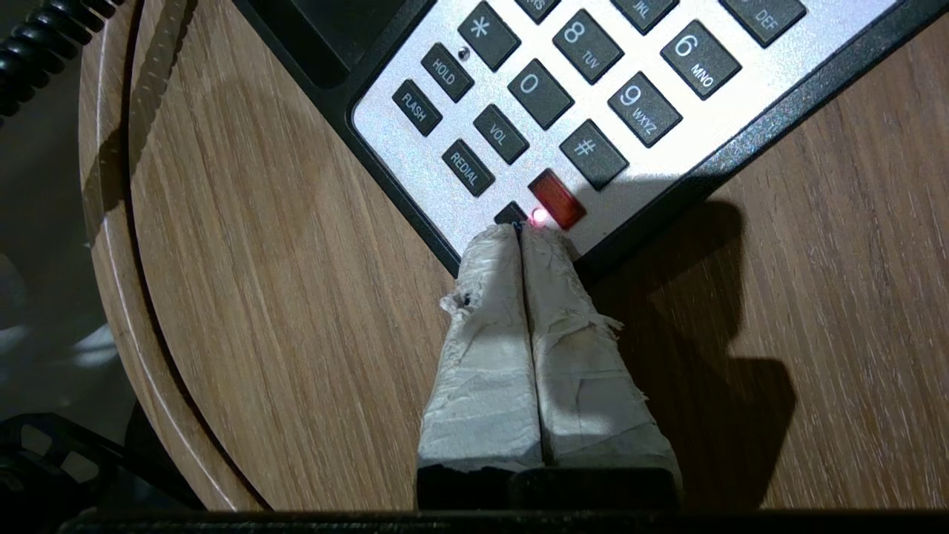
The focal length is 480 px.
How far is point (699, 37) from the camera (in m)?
0.103
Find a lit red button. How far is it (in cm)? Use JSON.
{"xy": [556, 199], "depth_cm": 12.1}
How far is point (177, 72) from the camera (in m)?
0.189
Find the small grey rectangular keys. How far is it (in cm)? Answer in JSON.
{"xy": [542, 93], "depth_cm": 11.7}
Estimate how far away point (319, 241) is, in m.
0.181
